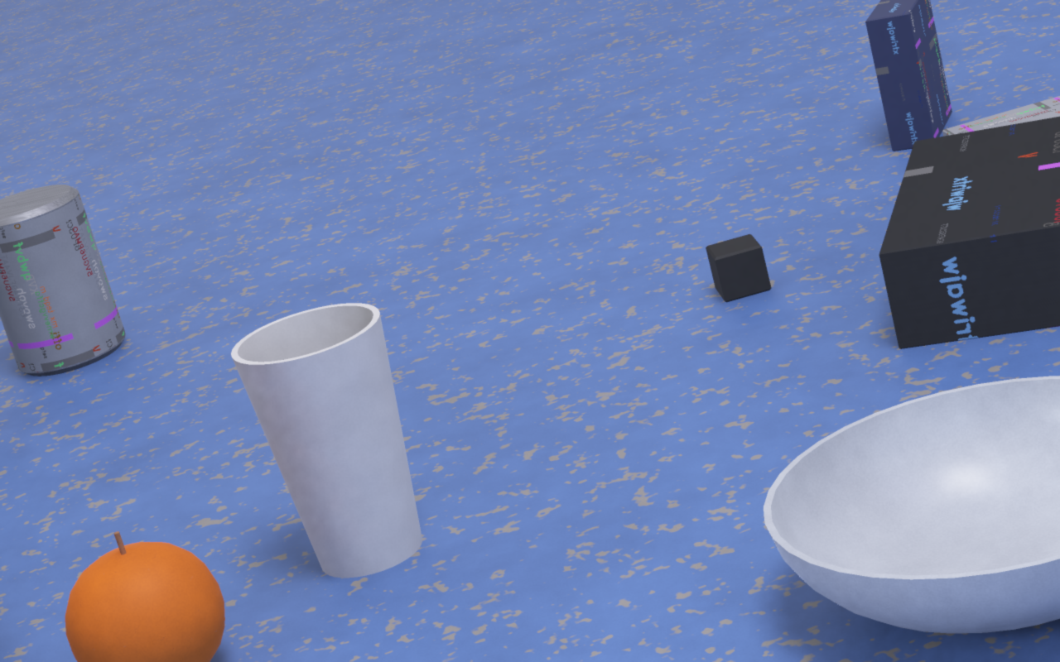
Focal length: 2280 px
How far apart, point to point, are the cup seen at 335,434 and the spot at 984,630, in m? No need to be exact. Format: JSON Answer: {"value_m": 0.3}
The can seen at 54,284 vs the cup seen at 335,434: is the first one farther from the camera? Format: JSON Answer: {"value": true}
In this picture, how far from the camera is the spot at 600,333, in m? No need to be exact. Format: JSON Answer: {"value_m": 1.3}
